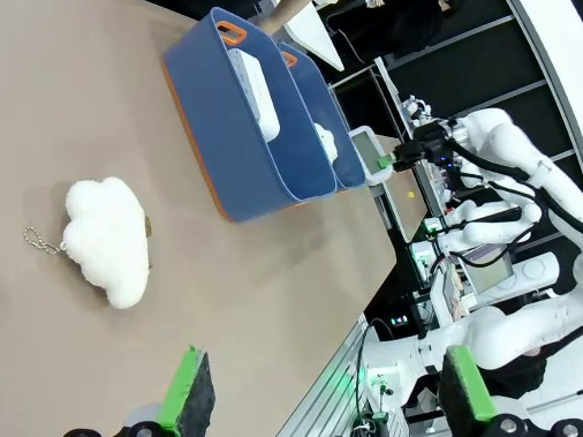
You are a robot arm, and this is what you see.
depth of the point at (137, 220): 33.2 cm
the point at (338, 274) z-depth: 76.6 cm
camera-to-point at (255, 248) distance: 55.3 cm
the point at (220, 230) distance from lens: 50.1 cm
the point at (236, 30) to the point at (220, 230) dist: 30.4 cm
